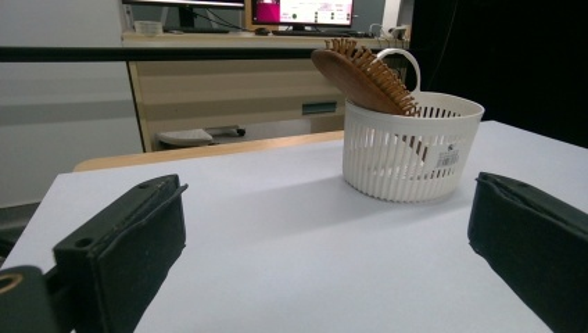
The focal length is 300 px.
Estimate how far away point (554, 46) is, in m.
1.173
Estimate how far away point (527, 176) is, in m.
0.415
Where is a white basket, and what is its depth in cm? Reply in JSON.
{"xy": [405, 151], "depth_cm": 30.8}
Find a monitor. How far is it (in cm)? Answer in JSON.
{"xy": [298, 14], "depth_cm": 172.5}
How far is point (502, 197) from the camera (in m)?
0.080
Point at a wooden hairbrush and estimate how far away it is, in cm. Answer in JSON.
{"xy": [372, 86], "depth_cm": 27.8}
